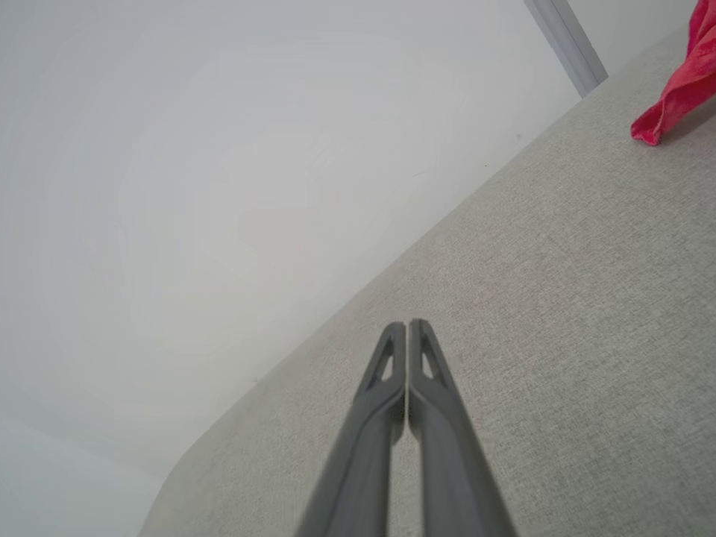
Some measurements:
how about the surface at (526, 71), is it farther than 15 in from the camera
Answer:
Yes
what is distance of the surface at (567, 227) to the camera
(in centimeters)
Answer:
25.3 cm
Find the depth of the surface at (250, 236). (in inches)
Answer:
25.7 in
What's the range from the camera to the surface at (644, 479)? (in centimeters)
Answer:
13.7 cm
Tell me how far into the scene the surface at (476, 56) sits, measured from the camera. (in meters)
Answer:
0.526 m
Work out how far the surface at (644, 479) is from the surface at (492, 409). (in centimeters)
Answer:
8.1 cm
